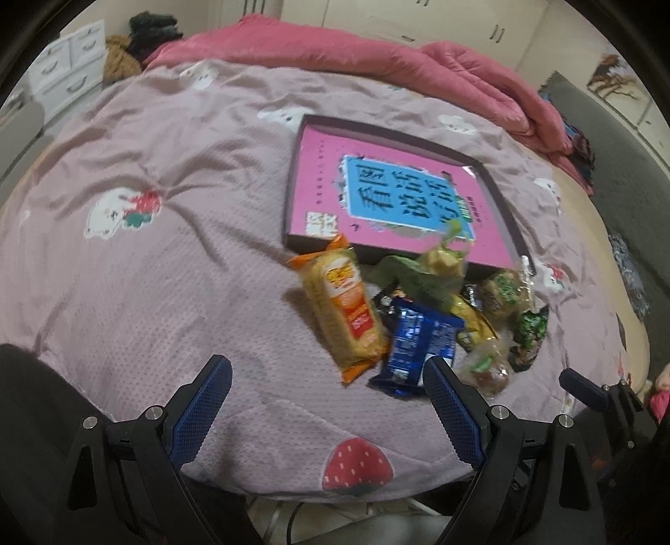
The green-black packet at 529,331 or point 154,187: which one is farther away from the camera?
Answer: I think point 154,187.
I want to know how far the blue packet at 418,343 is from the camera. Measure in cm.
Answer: 17.7 cm from the camera.
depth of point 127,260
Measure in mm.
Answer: Looks like 177 mm.
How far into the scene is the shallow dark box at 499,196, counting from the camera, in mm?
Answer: It's roughly 316 mm from the lens.
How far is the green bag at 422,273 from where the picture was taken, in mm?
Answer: Its depth is about 199 mm.
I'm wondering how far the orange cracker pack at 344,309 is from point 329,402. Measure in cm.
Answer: Approximately 6.9 cm.
